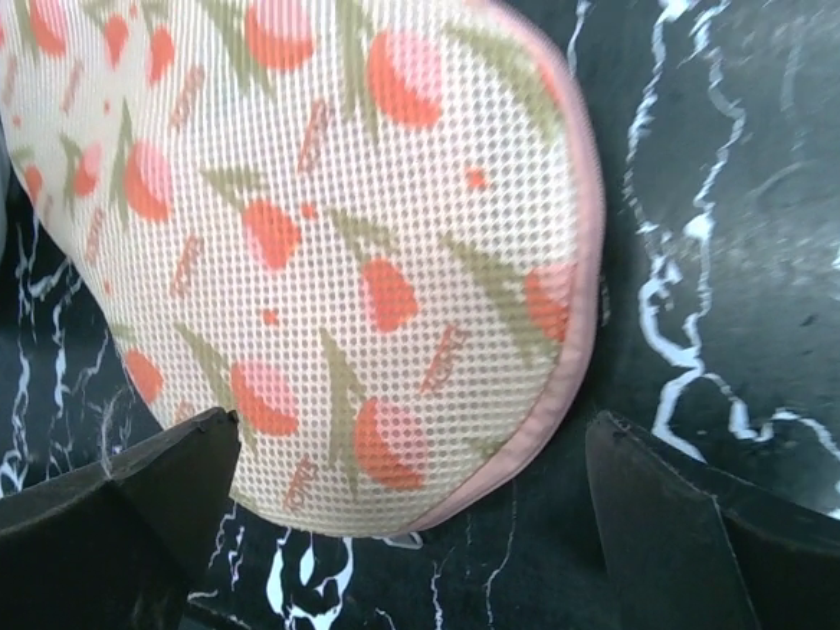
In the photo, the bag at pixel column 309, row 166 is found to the left of the gripper.
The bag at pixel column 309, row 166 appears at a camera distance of 18.7 cm.
